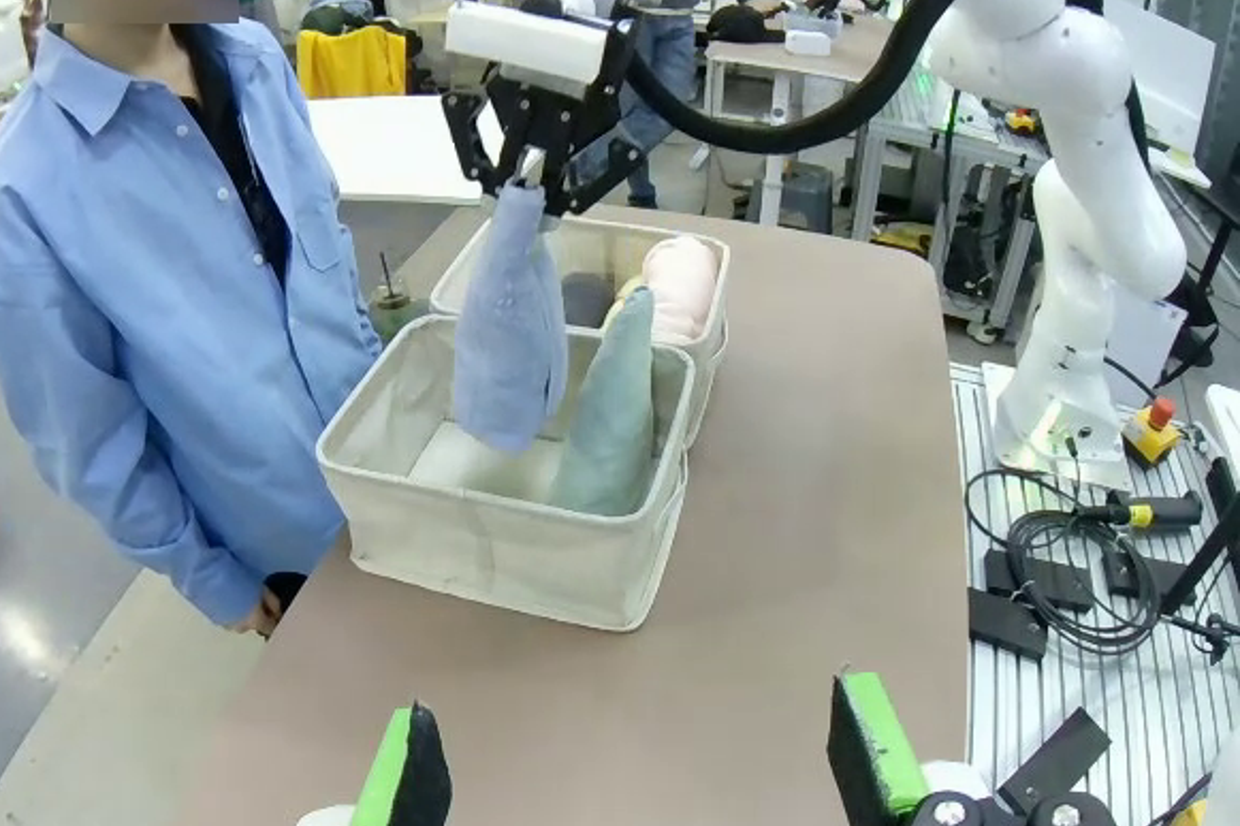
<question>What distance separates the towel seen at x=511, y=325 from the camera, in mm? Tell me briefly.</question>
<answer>In this image, the depth of the towel seen at x=511, y=325 is roughly 486 mm.</answer>
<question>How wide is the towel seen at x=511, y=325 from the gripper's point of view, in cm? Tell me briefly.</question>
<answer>The estimated width of the towel seen at x=511, y=325 is 6.8 cm.</answer>
